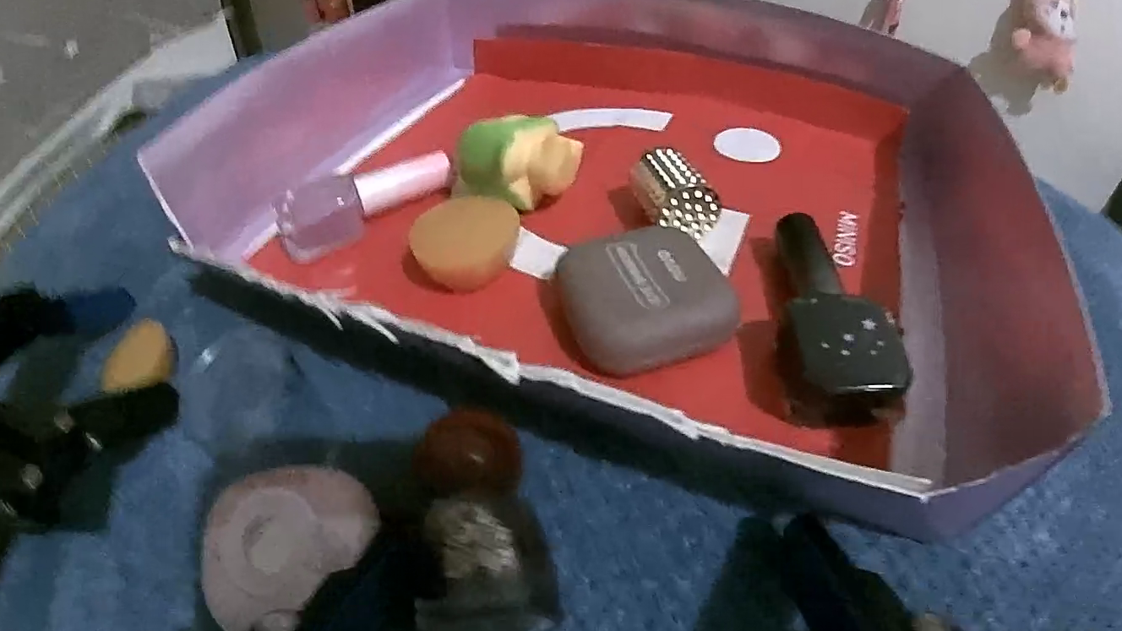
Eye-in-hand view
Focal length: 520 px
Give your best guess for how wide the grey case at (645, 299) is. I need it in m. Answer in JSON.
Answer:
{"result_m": 0.047}
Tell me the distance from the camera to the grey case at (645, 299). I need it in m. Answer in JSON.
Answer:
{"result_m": 0.143}
